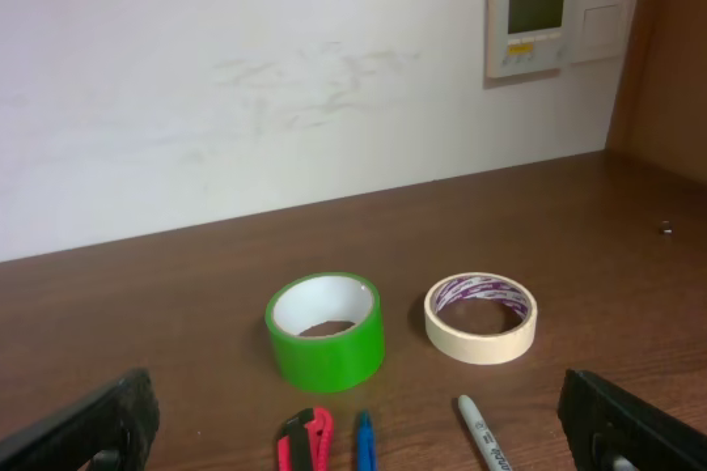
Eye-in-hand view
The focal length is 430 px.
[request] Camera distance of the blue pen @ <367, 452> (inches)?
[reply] 10.4 inches
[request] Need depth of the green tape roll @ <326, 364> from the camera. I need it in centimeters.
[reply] 30.6 centimeters
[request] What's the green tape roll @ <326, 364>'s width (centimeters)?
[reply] 8.2 centimeters
